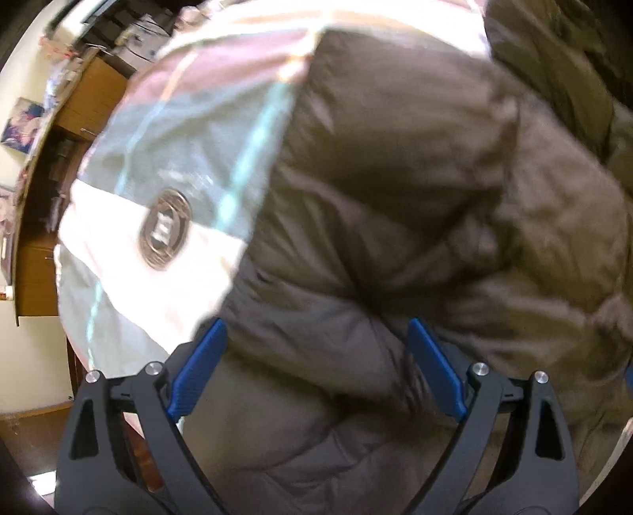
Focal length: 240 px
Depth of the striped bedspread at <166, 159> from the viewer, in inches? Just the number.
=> 8.6
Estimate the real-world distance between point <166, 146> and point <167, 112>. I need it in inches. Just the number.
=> 2.4
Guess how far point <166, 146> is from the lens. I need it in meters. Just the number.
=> 0.221
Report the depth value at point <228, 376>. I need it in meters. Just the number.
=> 0.166
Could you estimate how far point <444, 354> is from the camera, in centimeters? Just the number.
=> 7.8
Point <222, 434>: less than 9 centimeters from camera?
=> No
